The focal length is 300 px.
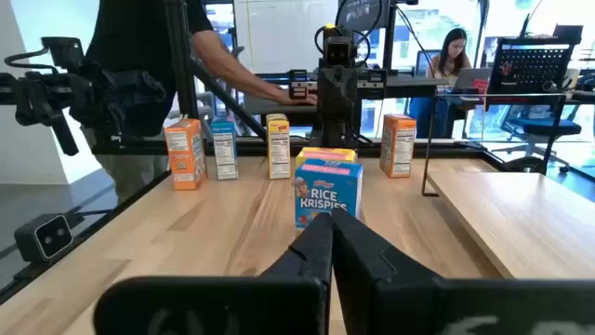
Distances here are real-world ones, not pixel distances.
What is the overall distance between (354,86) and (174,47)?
1.454 feet

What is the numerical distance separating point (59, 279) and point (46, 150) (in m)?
3.225

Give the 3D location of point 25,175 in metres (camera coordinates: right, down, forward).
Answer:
(-2.679, 0.074, 2.872)

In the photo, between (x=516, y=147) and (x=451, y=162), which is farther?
(x=516, y=147)

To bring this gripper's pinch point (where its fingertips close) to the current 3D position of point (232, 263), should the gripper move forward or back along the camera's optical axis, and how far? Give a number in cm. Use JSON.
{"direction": "forward", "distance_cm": 27.2}

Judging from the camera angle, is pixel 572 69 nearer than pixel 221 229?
No

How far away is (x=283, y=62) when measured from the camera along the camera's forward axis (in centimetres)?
335.7

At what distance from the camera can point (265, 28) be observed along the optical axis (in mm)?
3236

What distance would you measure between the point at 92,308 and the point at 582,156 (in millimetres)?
4211

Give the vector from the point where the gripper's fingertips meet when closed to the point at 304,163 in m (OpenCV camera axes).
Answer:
(-0.009, -0.024, 0.248)

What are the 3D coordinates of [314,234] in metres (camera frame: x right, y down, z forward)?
(0.003, 0.018, 0.080)

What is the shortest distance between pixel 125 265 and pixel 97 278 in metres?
0.031

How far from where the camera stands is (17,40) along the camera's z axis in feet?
7.871

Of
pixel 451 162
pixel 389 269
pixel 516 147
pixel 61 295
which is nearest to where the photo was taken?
pixel 389 269

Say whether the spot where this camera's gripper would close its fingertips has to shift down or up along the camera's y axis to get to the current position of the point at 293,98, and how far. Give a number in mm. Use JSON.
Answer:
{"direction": "up", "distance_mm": 154}

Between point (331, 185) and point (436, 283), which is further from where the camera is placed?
point (331, 185)

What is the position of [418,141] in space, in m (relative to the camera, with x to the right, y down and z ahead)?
(0.316, -0.071, 0.824)

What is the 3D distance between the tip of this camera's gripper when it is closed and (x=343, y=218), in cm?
1.5

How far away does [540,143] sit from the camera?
3.123m

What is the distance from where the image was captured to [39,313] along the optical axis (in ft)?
1.018

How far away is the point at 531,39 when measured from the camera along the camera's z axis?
6.530 ft

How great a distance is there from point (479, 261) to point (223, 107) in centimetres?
66.1

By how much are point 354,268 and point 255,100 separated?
123.6cm

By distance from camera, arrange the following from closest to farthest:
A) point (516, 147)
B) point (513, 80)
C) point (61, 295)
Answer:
point (61, 295) < point (513, 80) < point (516, 147)

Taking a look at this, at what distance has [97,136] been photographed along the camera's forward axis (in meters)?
0.796

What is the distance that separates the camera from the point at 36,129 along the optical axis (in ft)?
8.888

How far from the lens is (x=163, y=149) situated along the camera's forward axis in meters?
0.813
